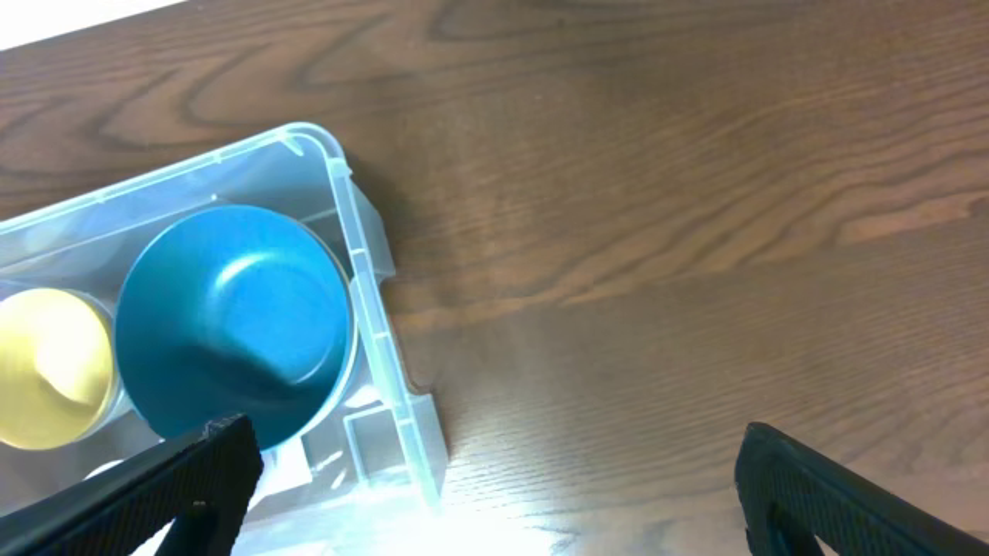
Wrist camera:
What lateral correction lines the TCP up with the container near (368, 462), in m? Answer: 0.102 meters to the left
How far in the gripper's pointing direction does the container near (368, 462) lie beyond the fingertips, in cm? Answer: Around 23.8 centimeters
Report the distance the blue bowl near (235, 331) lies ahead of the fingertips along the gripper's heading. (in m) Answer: Around 0.268 meters
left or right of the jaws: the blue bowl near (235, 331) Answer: Left
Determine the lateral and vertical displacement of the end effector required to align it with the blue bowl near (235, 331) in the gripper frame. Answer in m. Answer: 0.203 meters to the left, then 0.133 meters down
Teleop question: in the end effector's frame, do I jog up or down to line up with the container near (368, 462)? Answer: Down
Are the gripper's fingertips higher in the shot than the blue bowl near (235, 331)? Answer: No
